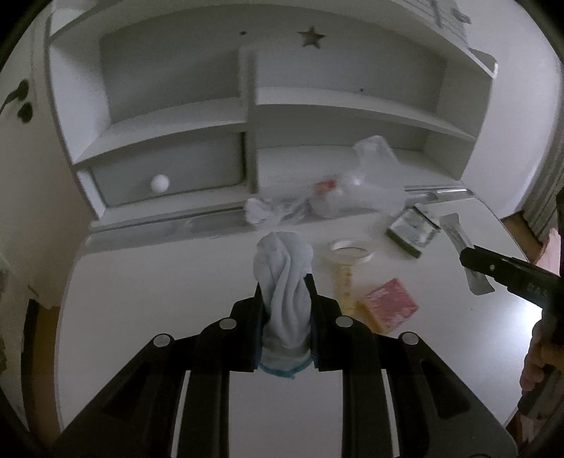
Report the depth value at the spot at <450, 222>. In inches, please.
Roughly 7.1 inches
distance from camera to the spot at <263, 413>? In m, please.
Roughly 0.119 meters
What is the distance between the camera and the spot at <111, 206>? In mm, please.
Roughly 260 millimeters
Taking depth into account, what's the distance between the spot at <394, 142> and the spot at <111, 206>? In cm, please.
Roughly 59.8 centimeters
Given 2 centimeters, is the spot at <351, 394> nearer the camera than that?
No
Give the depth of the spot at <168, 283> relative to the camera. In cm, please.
Roughly 19.2 centimeters
